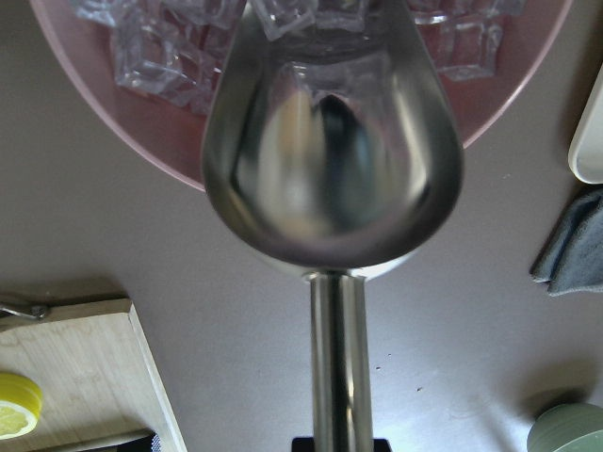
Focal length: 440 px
Question: how about pixel (372, 64), is it farther than 2.4 inches from the camera
[1] Yes
[2] No
Answer: [1] Yes

Question: How far away from the viewer does pixel (40, 266) sit?
[1] 12 inches
[2] 24 inches
Answer: [1] 12 inches

Question: How far does pixel (501, 42) lie from the point of view of this shot?
[1] 2 inches
[2] 1 inch
[3] 8 inches
[4] 4 inches
Answer: [3] 8 inches

Question: Is pixel (345, 384) in front of pixel (186, 28), as seen from the camera?
[1] No
[2] Yes
Answer: [2] Yes

Question: Report the depth value at pixel (541, 393).
[1] 227 inches
[2] 22 inches
[3] 48 inches
[4] 105 inches
Answer: [2] 22 inches

Question: So how far away from us is pixel (74, 233) in this picture?
[1] 12 inches
[2] 25 inches
Answer: [1] 12 inches

